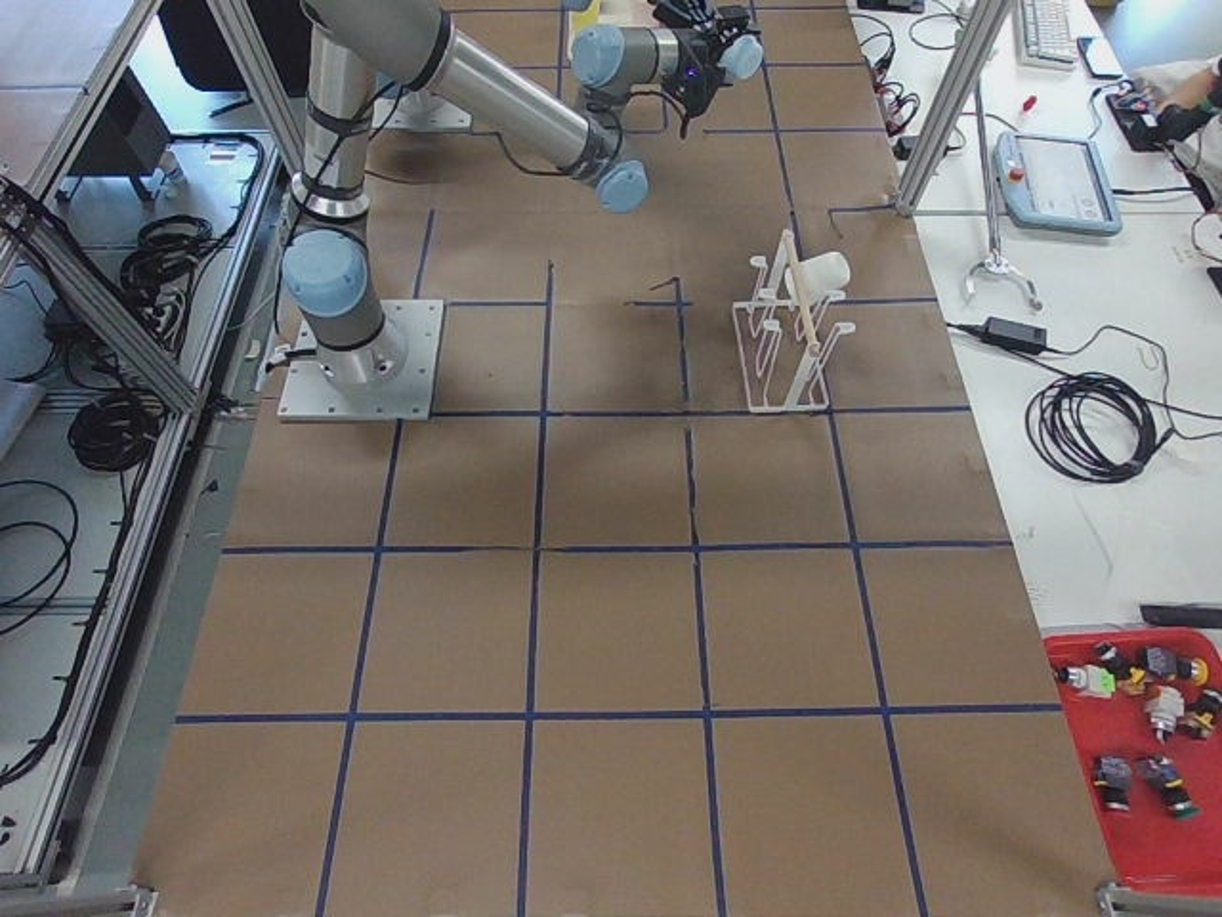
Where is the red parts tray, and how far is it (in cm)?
(1144, 702), 99.9 cm
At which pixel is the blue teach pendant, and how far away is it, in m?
(1045, 182), 1.521 m
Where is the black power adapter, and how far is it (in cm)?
(1030, 339), 132.5 cm
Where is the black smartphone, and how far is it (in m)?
(1100, 62), 1.813 m
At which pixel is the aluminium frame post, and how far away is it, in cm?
(982, 39), 109.9 cm
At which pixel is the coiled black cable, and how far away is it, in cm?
(1087, 426), 122.8 cm
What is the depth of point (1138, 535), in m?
1.132
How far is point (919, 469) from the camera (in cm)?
111.9
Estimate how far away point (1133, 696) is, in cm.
100.8
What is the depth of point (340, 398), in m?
1.184
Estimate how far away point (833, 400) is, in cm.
118.2
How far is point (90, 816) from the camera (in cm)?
161.5
